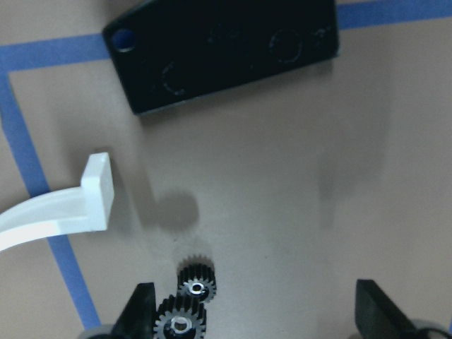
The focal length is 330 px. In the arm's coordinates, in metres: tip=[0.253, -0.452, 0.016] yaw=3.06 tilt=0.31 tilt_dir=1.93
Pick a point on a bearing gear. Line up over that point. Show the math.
Bearing gear: at (188, 308)
Spot straight below the gripper: (243, 254)
Error right in the picture ≈ -0.033 m
Error up in the picture ≈ -0.013 m
Picture right, in the arm's axes = (cos(yaw), sin(yaw)) = (cos(3.06), sin(3.06)) = (-0.997, 0.082)
Picture up, in the arm's axes = (-sin(yaw), cos(yaw)) = (-0.082, -0.997)
Move = error right · picture right + error up · picture up = -0.033 · (-0.997, 0.082) + (-0.013) · (-0.082, -0.997) = (0.034, 0.010) m
New position = tip + move = (0.253, -0.452) + (0.034, 0.010) = (0.287, -0.442) m
Distance to move = √(0.034² + 0.010²) = 0.035 m
Lined up already (within 0.02 m)? 0.035 ≥ 0.02, so no
